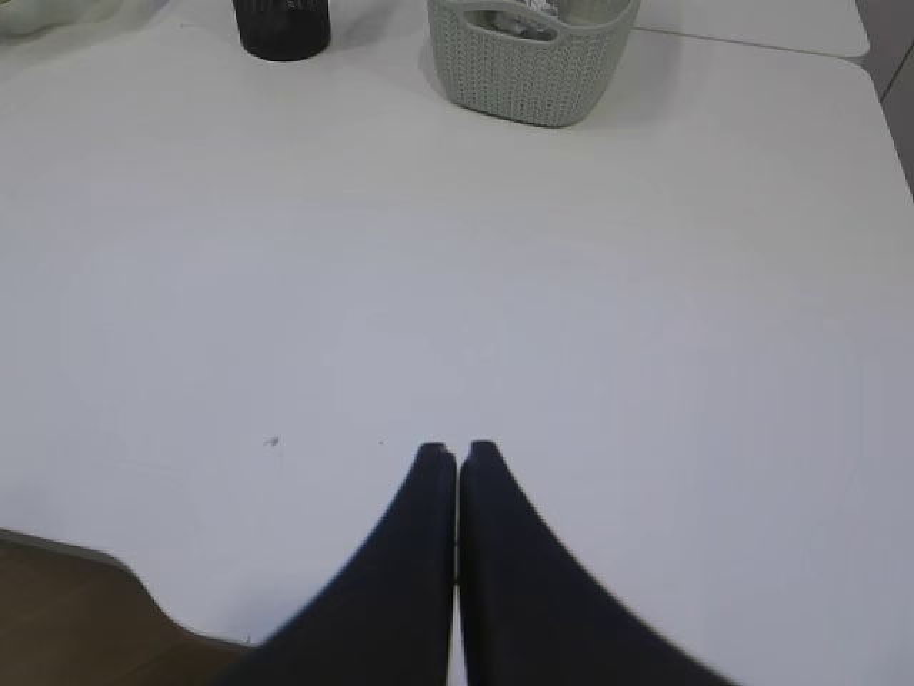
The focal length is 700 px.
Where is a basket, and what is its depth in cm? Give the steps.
Position in the image: (533, 65)
Edge pixels: (434, 63), (617, 63)
Span in the image = 617 - 434 = 183 px
Actual span ~ 14.0 cm
Depth = focal length * actual span / span in the image = 700 * 14.0 / 183 = 53.6 cm
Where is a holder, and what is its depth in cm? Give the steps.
Position in the image: (283, 25)
Edge pixels: (239, 31), (330, 31)
Span in the image = 330 - 239 = 91 px
Actual span ~ 7.6 cm
Depth = focal length * actual span / span in the image = 700 * 7.6 / 91 = 58.5 cm
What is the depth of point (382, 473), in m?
0.358
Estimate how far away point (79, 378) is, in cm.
38.6
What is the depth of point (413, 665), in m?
0.061
